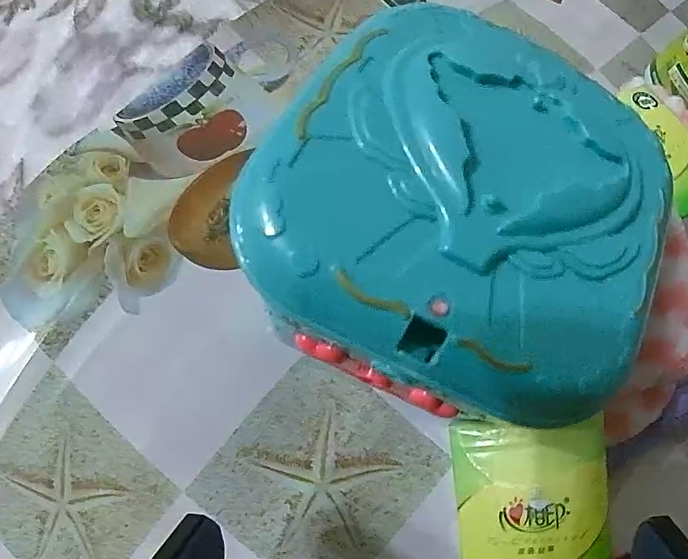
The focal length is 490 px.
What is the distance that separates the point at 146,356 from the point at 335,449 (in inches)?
2.72

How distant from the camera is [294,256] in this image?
76 mm

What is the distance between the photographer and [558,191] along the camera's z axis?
8.0cm

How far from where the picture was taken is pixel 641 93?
16.5 cm

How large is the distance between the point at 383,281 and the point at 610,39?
0.253 m

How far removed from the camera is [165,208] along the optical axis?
0.162m

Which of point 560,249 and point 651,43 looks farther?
point 651,43

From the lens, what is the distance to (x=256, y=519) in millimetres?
139

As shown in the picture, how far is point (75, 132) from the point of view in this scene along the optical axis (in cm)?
17.6

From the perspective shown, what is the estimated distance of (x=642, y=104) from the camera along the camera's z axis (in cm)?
16.2

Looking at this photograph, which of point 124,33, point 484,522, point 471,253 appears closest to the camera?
point 471,253

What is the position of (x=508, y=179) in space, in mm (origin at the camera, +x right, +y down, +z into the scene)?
(28, -18, 80)

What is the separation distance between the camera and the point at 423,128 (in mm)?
81

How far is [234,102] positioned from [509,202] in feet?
0.451

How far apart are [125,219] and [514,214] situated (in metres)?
0.132

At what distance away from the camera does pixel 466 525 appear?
0.127 m

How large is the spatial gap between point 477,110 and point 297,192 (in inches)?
1.44

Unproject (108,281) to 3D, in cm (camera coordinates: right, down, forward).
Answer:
(-8.0, -0.3, 15.2)

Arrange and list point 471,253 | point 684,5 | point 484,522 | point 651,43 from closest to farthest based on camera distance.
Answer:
point 471,253 < point 484,522 < point 651,43 < point 684,5

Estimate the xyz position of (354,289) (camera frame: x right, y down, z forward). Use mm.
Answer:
(2, 2, 74)

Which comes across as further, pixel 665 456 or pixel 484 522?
pixel 665 456

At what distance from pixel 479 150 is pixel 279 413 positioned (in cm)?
10.4

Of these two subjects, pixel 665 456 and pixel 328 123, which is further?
pixel 665 456
